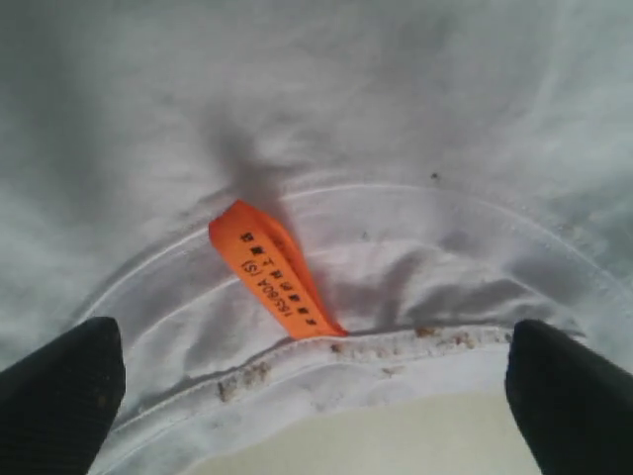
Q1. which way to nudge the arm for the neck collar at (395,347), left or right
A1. Right

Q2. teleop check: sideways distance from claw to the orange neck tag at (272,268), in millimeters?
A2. 10 millimeters left

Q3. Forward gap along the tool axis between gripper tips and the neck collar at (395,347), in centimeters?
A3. Around 2 centimeters

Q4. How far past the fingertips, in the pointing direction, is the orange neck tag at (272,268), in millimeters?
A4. Around 13 millimeters

